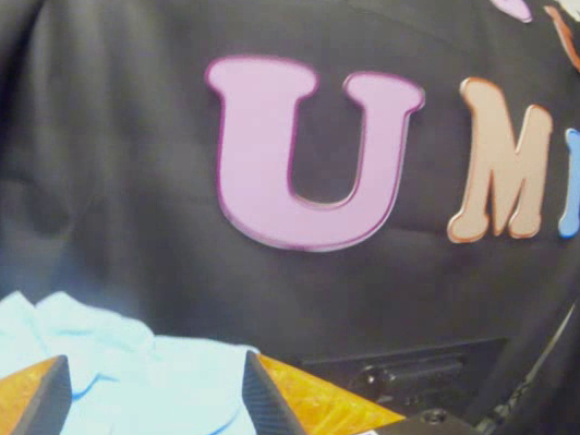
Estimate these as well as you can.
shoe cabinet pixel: Not visible
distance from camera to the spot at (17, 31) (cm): 33
